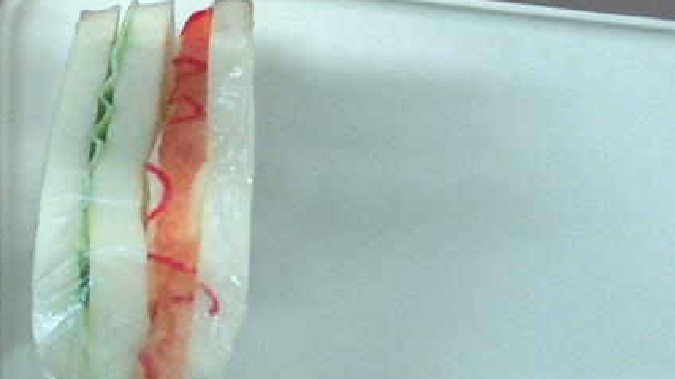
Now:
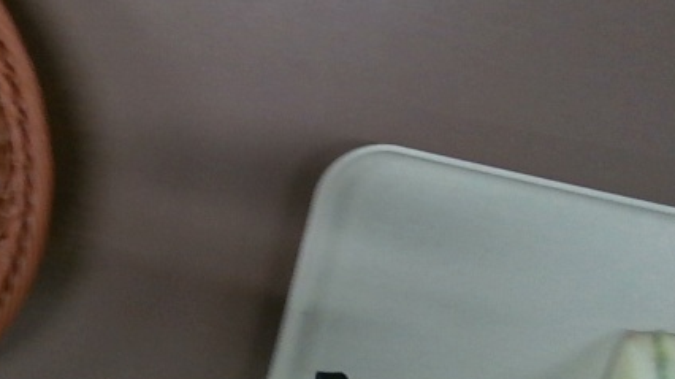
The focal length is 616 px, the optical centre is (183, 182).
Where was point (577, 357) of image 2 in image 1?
[353, 201]
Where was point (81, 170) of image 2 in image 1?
out of view
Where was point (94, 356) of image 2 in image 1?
out of view
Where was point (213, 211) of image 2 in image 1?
out of view
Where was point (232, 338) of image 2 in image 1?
out of view
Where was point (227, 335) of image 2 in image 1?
out of view
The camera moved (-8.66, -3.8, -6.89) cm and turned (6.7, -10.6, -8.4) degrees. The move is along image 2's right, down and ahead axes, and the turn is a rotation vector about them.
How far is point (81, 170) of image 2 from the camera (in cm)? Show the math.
Match in image 1: out of view, so can't triangulate
Depth ~ 35.7 cm
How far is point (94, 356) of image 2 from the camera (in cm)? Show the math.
Match in image 1: out of view, so can't triangulate
Depth ~ 38.1 cm
